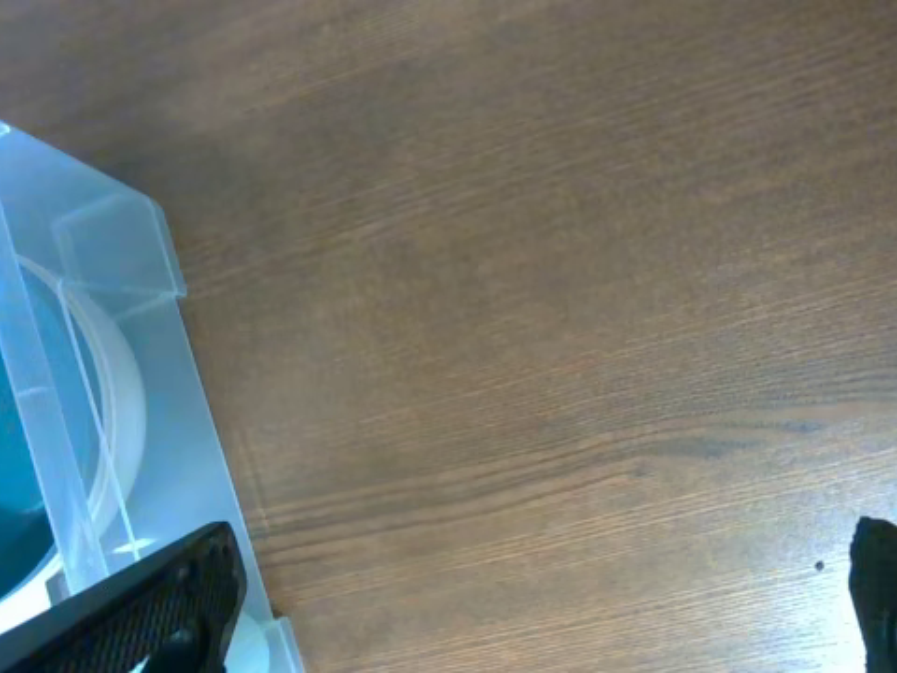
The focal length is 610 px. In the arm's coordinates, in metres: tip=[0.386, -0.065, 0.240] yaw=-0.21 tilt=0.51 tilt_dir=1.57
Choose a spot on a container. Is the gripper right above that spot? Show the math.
Container: pixel (62, 234)
Where the gripper would land: (586, 428)
Offset right in the image ≈ -0.250 m
Offset up in the image ≈ 0.095 m
Image right, in the arm's axes = (cos(yaw), sin(yaw)) = (cos(-0.21), sin(-0.21)) = (0.978, -0.208)
Image up, in the arm's axes = (-sin(yaw), cos(yaw)) = (0.208, 0.978)
Move = offset right · image right + offset up · image up = -0.250 · (0.978, -0.208) + 0.095 · (0.208, 0.978) = (-0.225, 0.145) m
Target = tip + move = (0.386, -0.065) + (-0.225, 0.145) = (0.161, 0.080) m
Length of the move = √((-0.225)² + 0.145²) = 0.268 m
Lined up (within 0.02 m)? 0.268 ≥ 0.02, so no
